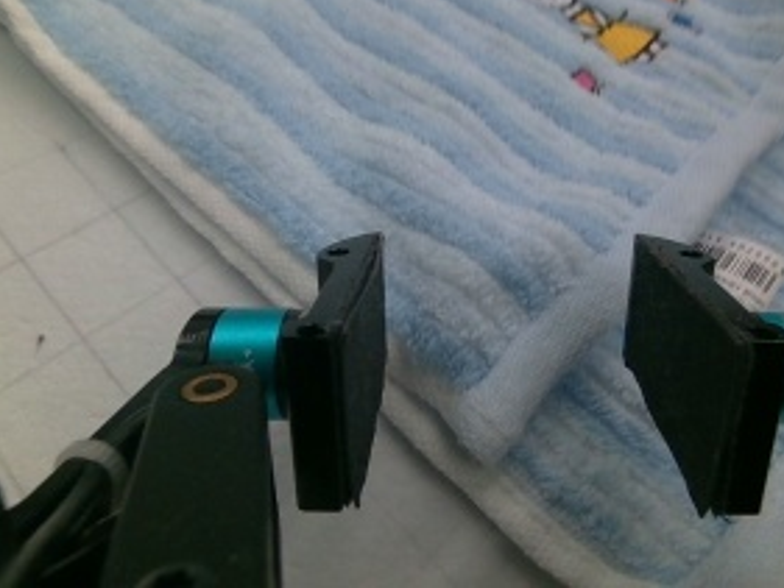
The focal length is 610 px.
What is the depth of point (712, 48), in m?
0.190
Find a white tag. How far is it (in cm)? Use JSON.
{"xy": [751, 266], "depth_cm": 14.6}
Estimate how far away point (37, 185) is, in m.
0.130
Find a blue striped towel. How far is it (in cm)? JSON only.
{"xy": [503, 93], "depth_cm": 16.4}
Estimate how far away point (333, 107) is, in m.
0.153
